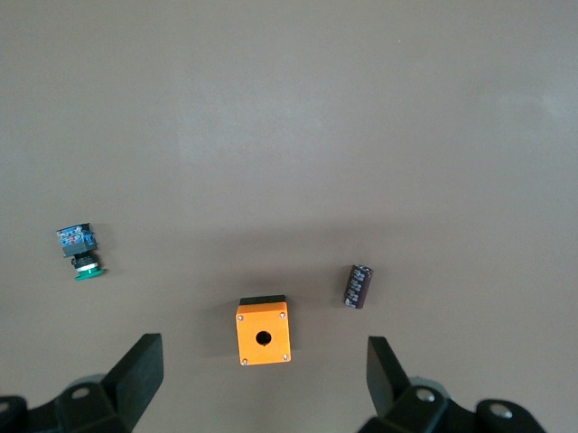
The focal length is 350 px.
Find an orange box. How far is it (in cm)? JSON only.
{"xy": [264, 315], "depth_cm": 48.5}
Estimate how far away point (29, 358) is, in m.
0.54
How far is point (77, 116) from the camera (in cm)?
49.4
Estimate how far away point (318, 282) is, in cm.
54.7
